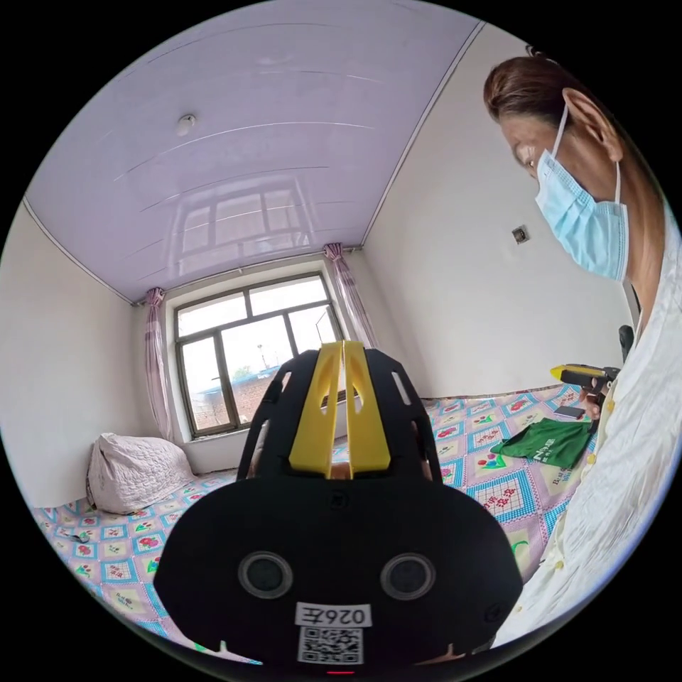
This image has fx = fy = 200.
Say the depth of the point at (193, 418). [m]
Approximately 2.07 metres.
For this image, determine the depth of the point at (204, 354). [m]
Close to 2.35 metres.
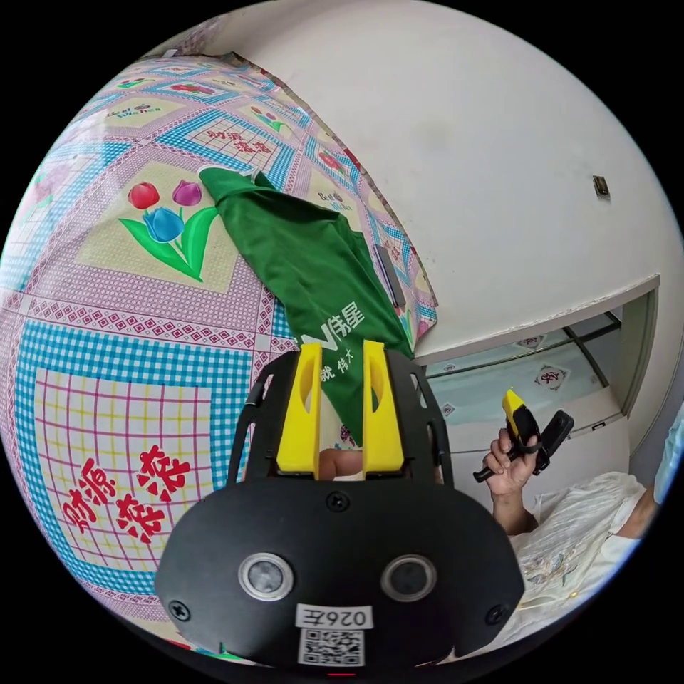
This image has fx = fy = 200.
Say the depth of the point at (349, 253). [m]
Approximately 0.34 metres.
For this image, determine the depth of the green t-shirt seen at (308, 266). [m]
Close to 0.27 metres.
